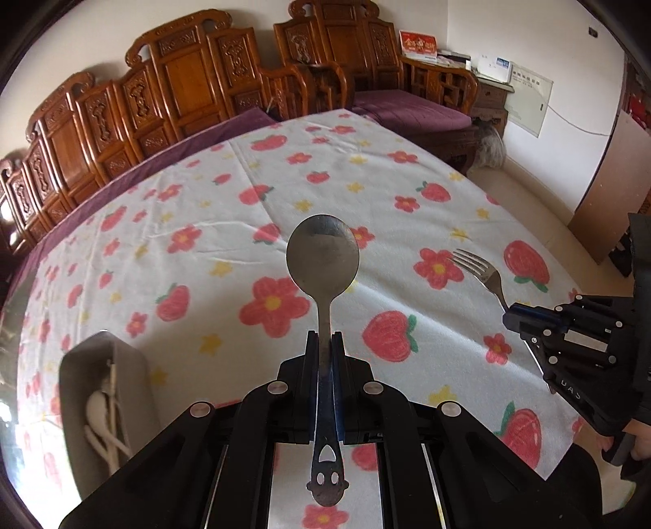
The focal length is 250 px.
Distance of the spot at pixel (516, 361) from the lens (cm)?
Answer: approximately 18.4 centimetres
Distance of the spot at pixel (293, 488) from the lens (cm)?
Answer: approximately 14.4 centimetres
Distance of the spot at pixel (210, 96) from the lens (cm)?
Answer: approximately 83.0 centimetres
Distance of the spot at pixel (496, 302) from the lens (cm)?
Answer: approximately 22.4 centimetres
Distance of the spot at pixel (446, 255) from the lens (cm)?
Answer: approximately 26.4 centimetres
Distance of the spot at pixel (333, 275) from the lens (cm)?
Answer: approximately 14.3 centimetres
